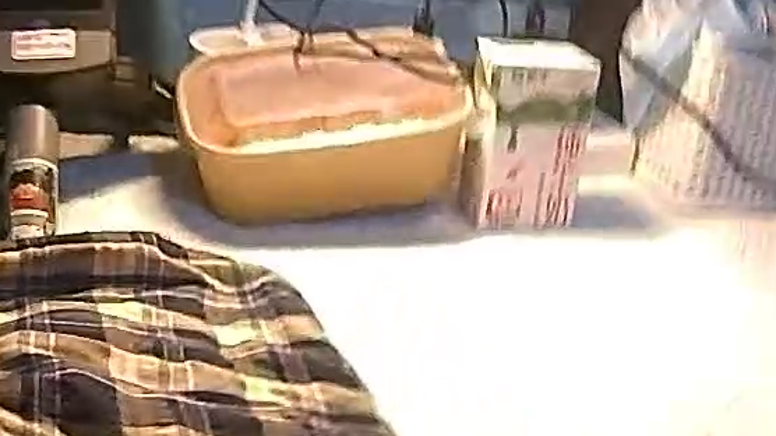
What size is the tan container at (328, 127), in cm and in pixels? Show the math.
True span ~ 15.4 cm
Opposite edges: (183, 141), (467, 110)
Span in the image = sqrt((467 - 183)**2 + (141 - 110)**2) = 286 px
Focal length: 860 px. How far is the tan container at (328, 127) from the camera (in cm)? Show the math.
Distance from the camera = focal length * true span / span in the image = 860 * 15.4 / 286 = 46.3 cm
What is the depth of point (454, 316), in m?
0.41
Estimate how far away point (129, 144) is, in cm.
54.1
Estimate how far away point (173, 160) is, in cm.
52.7
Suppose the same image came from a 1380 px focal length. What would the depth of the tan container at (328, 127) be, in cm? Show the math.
Distance from the camera = focal length * true span / span in the image = 1380 * 15.4 / 286 = 74.3 cm
